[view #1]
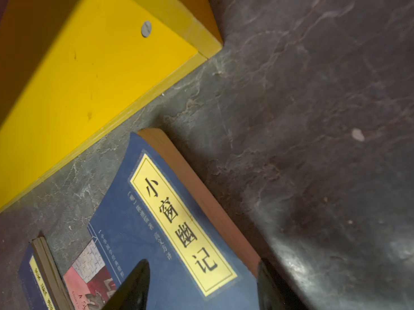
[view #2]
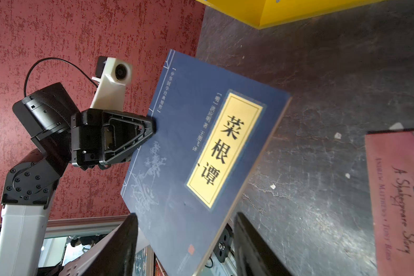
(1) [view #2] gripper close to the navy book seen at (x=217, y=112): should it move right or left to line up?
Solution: right
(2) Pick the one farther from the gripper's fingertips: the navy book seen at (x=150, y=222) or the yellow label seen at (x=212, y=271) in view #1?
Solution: navy book
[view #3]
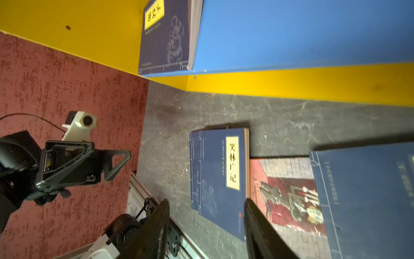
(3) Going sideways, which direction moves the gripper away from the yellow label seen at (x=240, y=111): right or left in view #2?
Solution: left
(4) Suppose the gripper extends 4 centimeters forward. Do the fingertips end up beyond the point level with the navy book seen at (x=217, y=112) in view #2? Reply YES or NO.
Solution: NO.
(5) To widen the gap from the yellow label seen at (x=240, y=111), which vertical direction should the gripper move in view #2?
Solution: down
